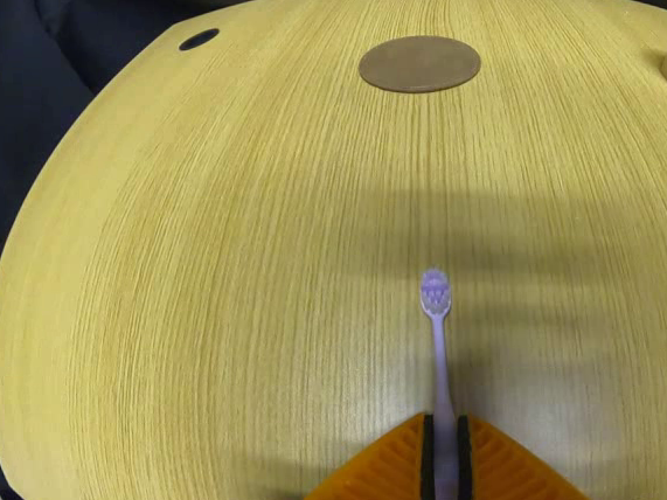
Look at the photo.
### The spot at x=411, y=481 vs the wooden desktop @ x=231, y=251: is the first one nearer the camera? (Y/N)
Y.

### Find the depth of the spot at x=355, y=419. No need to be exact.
6 in.

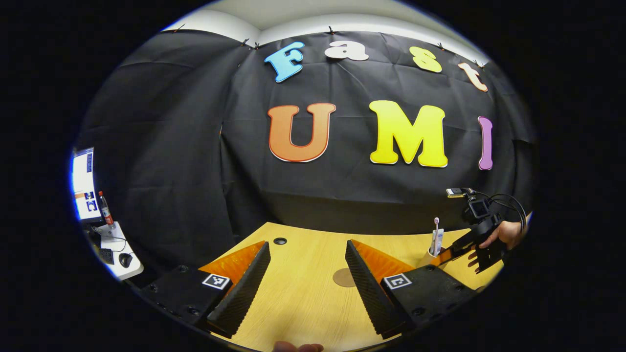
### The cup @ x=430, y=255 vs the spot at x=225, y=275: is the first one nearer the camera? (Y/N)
N.

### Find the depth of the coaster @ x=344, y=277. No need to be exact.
14 in.

